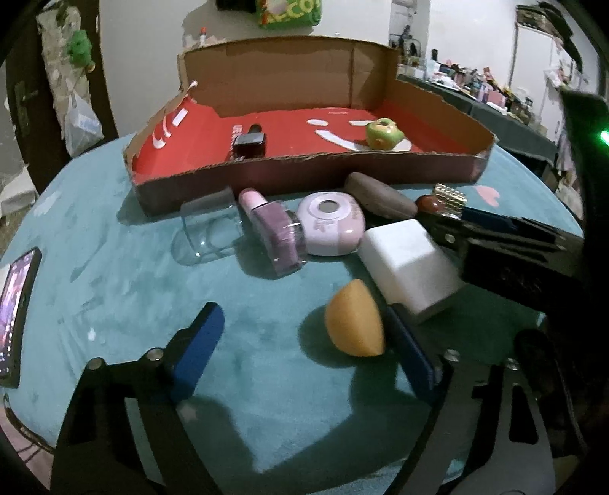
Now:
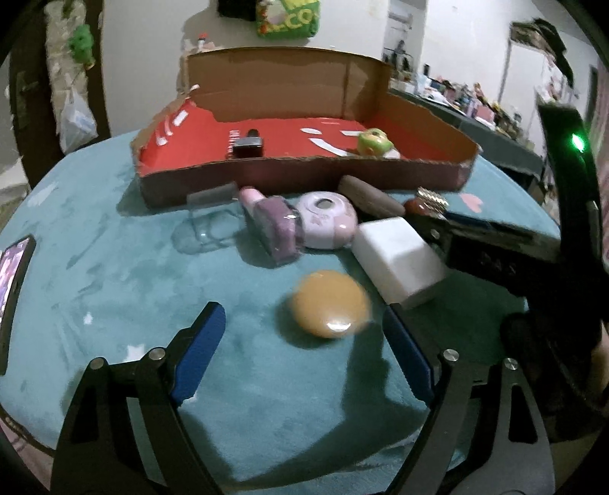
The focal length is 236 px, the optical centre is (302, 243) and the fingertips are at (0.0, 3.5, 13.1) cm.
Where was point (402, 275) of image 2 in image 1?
[412, 286]
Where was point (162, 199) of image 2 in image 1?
[160, 206]
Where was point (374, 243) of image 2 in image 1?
[382, 250]
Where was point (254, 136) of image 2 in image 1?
[256, 132]
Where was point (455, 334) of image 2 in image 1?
[468, 347]
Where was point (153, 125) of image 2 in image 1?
[148, 129]
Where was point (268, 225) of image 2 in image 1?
[267, 235]
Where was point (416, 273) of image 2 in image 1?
[427, 282]
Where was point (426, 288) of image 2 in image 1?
[438, 300]
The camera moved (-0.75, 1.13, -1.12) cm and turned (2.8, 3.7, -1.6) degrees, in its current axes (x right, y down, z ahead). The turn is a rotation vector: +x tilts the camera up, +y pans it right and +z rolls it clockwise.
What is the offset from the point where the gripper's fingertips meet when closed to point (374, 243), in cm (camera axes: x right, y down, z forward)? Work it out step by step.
Match in image 1: (382, 250)
Lens distortion: small
With the camera's turn undone = (382, 250) rotated by (-2.8, -3.7, 1.6) degrees = (365, 263)
Shift in y = 263 − 243 = 20 px
Pixels from centre = 263 − 243 = 20 px
Depth = (focal length × move down − pixels from centre × move ahead) ÷ shift = (236 × 1.13 − 20 × (-1.12)) ÷ 20 = (266.68 − (-22.4)) ÷ 20 = 289.08 ÷ 20 = 14.5 cm
Right of the camera ≈ 4.6 cm
Down from the camera ≈ 0.0 cm
Offset = (right, down, depth) − fingertips = (4.6, 0.0, 14.5) − (0.0, 3.5, 13.1) = (4.6, -3.5, 1.4) cm
Would the fingertips close on that exact spot? no
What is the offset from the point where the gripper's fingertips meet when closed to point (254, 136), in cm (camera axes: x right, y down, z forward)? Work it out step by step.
Match in image 1: (256, 132)
Lens distortion: small
With the camera's turn undone = (256, 132) rotated by (-2.8, -3.7, 1.6) degrees = (244, 143)
Shift in x = 244 − 254 = -10 px
Pixels from centre = 244 − 302 = -58 px
Depth = (focal length × move right − pixels from centre × move ahead) ÷ shift = (236 × (-0.75) − (-58) × (-1.12)) ÷ (-10) = (-177 − 64.96) ÷ (-10) = -241.96 ÷ (-10) = 24.2 cm
Right of the camera ≈ -5.4 cm
Down from the camera ≈ -11.9 cm
Offset = (right, down, depth) − fingertips = (-5.4, -11.9, 24.2) − (0.0, 3.5, 13.1) = (-5.4, -15.4, 11.1) cm
Would the fingertips close on that exact spot? no
